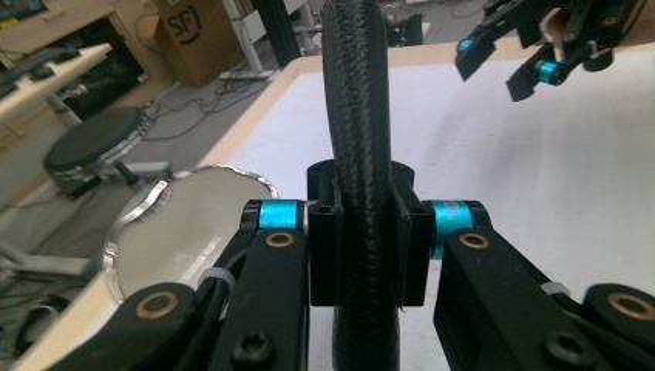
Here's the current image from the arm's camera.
Input: Tell which is farther away: the point at (334, 192) or the point at (431, 309).
Output: The point at (431, 309).
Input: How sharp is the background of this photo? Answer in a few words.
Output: Somewhat soft and grainy.
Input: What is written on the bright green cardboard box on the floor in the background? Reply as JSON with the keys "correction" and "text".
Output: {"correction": "The cardboard box is brown, not bright green.", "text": "SF"}
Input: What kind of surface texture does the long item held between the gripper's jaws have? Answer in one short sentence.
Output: It has a rough, woven or braided-looking texture.
Input: Give me the depth of the spot near (359, 146). [inches]
Output: 3.7 inches.
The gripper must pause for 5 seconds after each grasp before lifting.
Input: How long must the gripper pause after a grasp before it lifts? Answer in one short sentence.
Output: It must pause for 5 seconds.
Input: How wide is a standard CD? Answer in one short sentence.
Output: A standard CD is 12 centimetres across.
